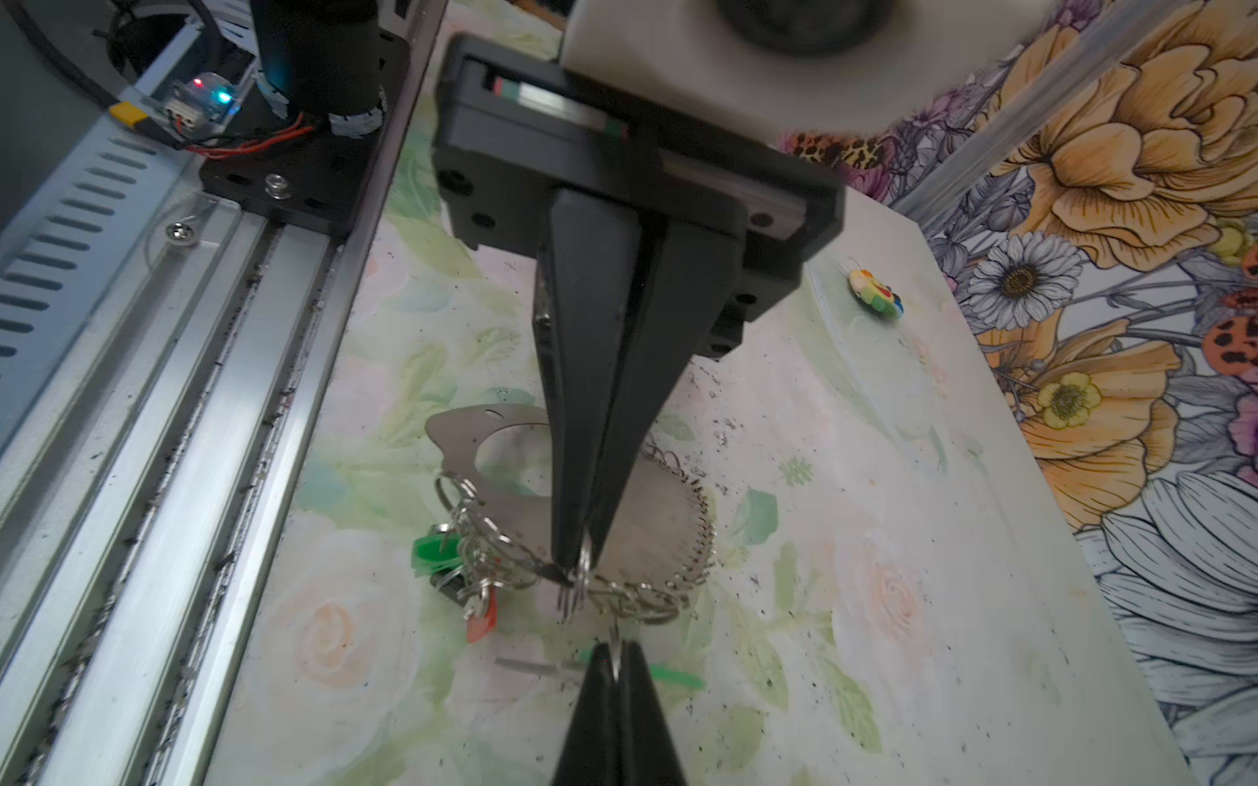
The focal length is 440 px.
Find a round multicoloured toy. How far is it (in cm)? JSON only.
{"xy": [871, 290], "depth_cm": 48.2}
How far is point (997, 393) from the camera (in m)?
0.554
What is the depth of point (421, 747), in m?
0.175
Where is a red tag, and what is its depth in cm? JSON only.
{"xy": [482, 623], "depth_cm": 19.8}
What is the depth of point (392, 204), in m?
0.283
